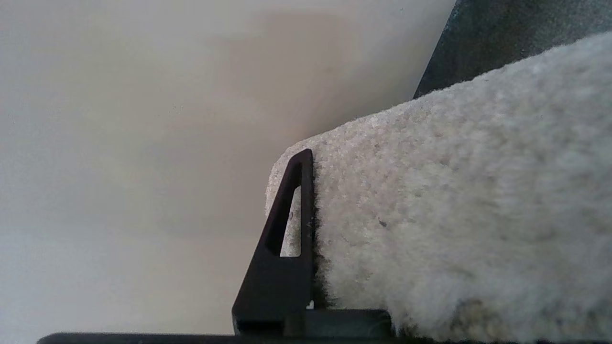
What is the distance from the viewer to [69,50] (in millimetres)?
126

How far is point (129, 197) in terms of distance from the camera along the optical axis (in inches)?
7.60

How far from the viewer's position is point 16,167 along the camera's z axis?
0.528 feet

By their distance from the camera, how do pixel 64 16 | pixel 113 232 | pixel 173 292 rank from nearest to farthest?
pixel 64 16, pixel 113 232, pixel 173 292

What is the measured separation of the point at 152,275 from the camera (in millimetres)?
267

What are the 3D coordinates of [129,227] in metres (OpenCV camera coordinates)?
(-0.125, 0.038, 0.214)

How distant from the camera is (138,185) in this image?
0.615 feet

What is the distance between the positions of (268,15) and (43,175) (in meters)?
0.151

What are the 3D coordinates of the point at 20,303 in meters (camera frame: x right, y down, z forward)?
(-0.236, 0.107, 0.250)

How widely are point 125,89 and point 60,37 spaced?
2.9 centimetres

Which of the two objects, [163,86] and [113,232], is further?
[113,232]

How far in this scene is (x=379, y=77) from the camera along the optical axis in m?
0.172

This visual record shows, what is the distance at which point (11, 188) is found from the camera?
0.169 metres

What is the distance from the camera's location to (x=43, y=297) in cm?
25.1

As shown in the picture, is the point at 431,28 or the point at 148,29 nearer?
the point at 148,29

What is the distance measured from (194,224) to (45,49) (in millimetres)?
139

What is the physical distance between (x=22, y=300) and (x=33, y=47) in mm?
233

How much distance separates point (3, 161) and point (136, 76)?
0.288 feet

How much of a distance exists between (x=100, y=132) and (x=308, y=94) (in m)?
0.110

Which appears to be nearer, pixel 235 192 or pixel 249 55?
pixel 249 55

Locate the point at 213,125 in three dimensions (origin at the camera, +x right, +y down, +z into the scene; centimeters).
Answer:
(-5.2, -2.6, 16.9)

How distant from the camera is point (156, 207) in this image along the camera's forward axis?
205 mm

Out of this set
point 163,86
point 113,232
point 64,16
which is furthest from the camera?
point 113,232
